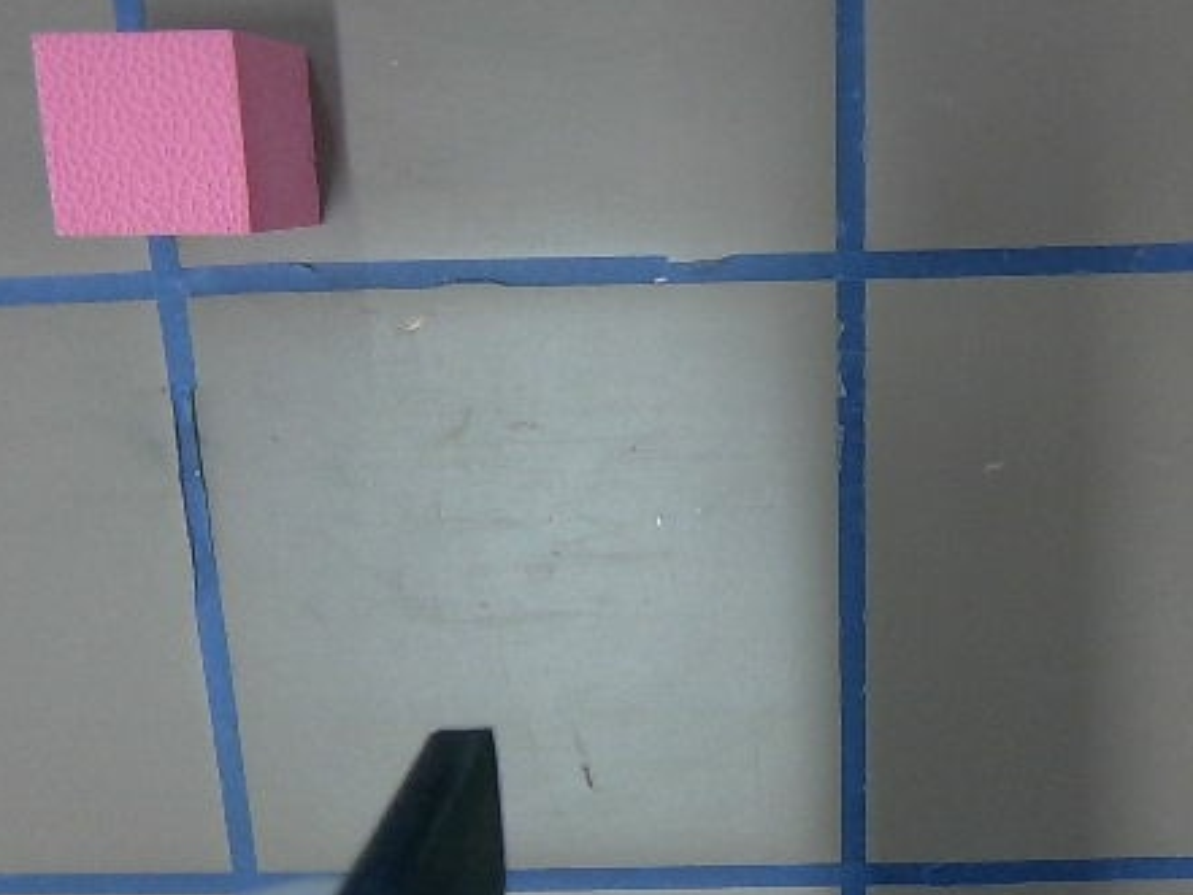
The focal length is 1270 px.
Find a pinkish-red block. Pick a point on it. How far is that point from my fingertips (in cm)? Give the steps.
Where the fingertips would meet: pixel (878, 746), depth: about 15.9 cm
Pinkish-red block: pixel (179, 133), depth: about 37.3 cm
Forward = object depth - fingertip depth = 37.3 - 15.9 = 21.4 cm
Right of the fingertips: about -19.1 cm
Down from the fingertips: about -12.9 cm
Total distance = sqrt(forward^2 + right^2 + down^2) = sqrt(21.4^2 + (-19.1)^2 + (-12.9)^2) = 31.5 cm
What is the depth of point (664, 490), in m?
0.46
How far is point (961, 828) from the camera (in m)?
0.49
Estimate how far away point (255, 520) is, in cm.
46.4
